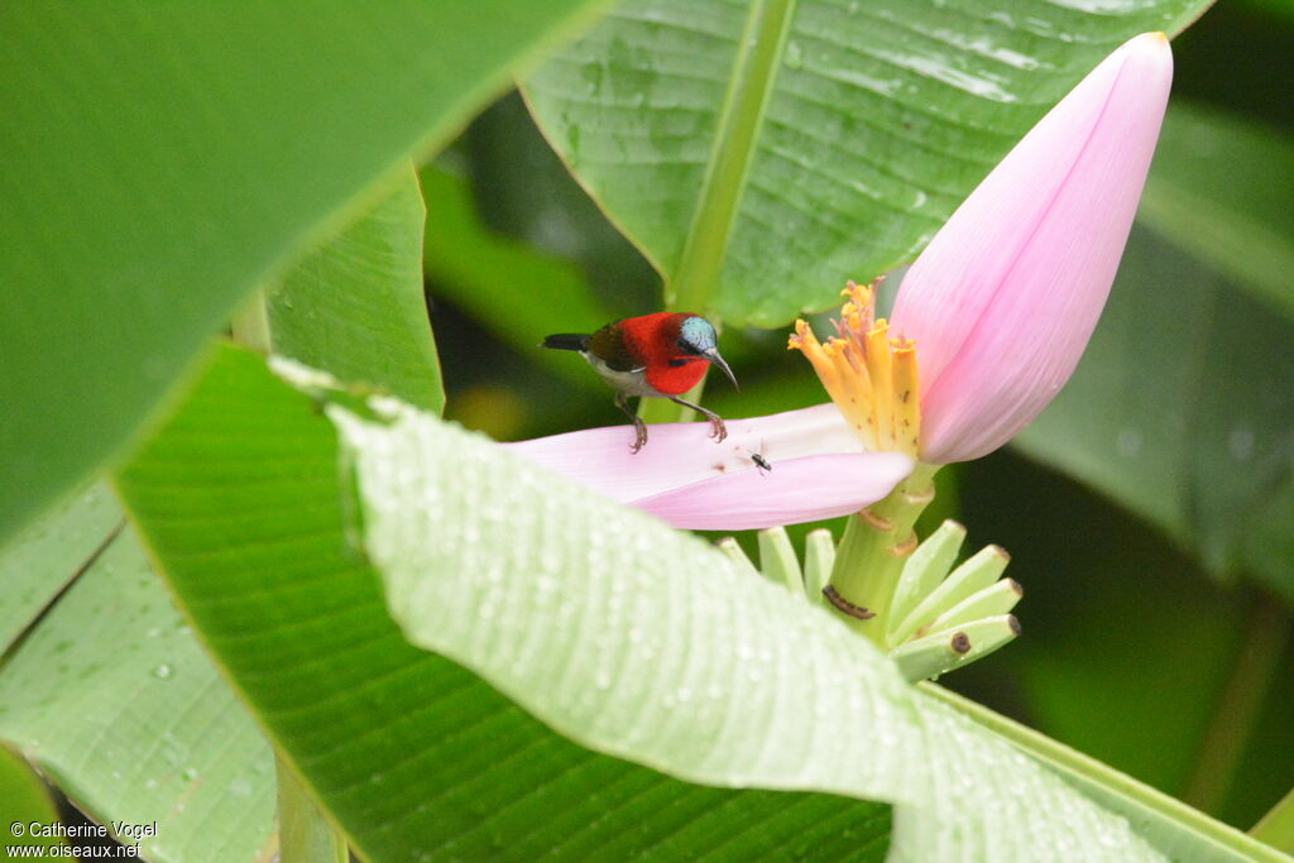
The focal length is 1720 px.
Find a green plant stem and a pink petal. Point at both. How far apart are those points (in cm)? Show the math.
Green plant stem: at (880, 550), depth: about 79.3 cm
Pink petal: at (1031, 259), depth: about 72.5 cm
Difference across the image: about 13.9 cm
Depth difference = 79.3 - 72.5 = 6.8 cm
Straight-line distance = sqrt(difference across the image^2 + depth difference^2) = sqrt(13.9^2 + 6.8^2) = 15.5 cm
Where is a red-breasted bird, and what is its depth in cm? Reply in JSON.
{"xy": [652, 362], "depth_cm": 89.0}
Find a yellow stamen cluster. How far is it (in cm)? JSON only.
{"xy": [867, 373], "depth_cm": 81.0}
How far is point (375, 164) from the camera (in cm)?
51.3
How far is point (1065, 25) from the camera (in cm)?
91.8
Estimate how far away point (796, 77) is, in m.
0.954
